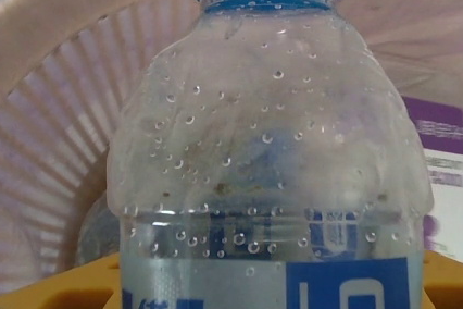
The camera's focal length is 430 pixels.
Question: Looking at the picture, would you say the bin at column 14, row 91 is left or right of the bottle?
Answer: left

Question: As seen in the frame, should the bottle be carried up or down to reach the bin at column 14, row 91?
Answer: up

Question: would the bottle travel farther from the camera or closer to it on its way to the bin at column 14, row 91?
Answer: farther

